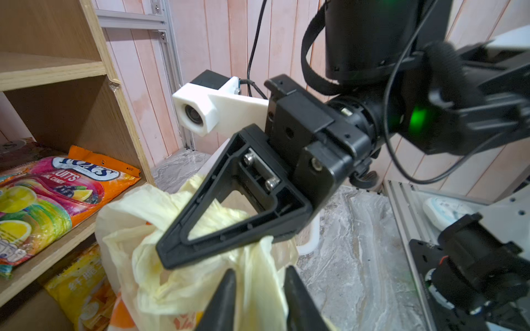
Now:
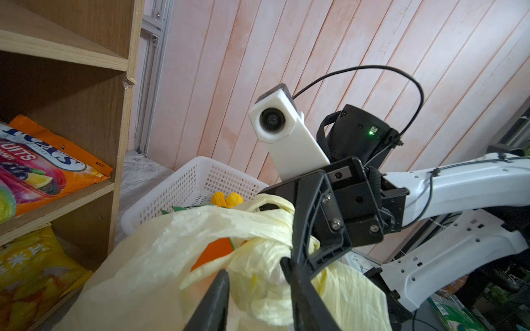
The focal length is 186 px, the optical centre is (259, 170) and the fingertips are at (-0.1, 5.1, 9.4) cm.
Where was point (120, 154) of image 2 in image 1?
[140, 154]
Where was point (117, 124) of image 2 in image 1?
[125, 128]
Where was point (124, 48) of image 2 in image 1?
[95, 51]
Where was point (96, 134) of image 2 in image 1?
[117, 142]
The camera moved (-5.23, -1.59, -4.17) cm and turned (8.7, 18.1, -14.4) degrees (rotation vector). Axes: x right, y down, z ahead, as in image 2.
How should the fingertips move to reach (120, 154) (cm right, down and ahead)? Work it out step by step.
Same point in image 1: (140, 154)
Lens distortion: small
Without the rotation = (140, 154) rotated by (-8.7, -18.1, 14.4) degrees = (43, 135)
Shift in x = 43 - 120 = -77 px
Pixels from centre = 43 - 259 = -216 px
Depth = (focal length * move right - pixels from centre * move ahead) / shift = (186 * (-5.23) - (-216) * (-4.17)) / (-77) = (-972.78 - 900.72) / (-77) = -1873.5 / (-77) = 24.3 cm
Right of the camera = (x - centre x) * depth / focal length = (120 - 259) * 24.3 / 186 = -18.2 cm
Down from the camera = (y - centre y) * depth / focal length = (154 - 170) * 24.3 / 186 = -2.1 cm
Offset = (right, down, depth) - fingertips = (-18.2, -2.1, 24.3) - (-0.1, 5.1, 9.4) = (-18.1, -7.2, 14.9) cm
Between the fingers? no
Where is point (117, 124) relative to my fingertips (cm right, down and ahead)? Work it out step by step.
Same point in image 1: (125, 128)
Lens distortion: small
Without the rotation = (125, 128) rotated by (-8.7, -18.1, 14.4) degrees = (34, 98)
Shift in x = 34 - 117 = -83 px
Pixels from centre = 34 - 259 = -225 px
Depth = (focal length * move right - pixels from centre * move ahead) / shift = (186 * (-5.23) - (-225) * (-4.17)) / (-83) = (-972.78 - 938.25) / (-83) = -1911.03 / (-83) = 23.0 cm
Right of the camera ≈ -17.6 cm
Down from the camera ≈ -5.3 cm
Offset = (right, down, depth) - fingertips = (-17.6, -5.3, 23.0) - (-0.1, 5.1, 9.4) = (-17.5, -10.4, 13.6) cm
Between the fingers? no
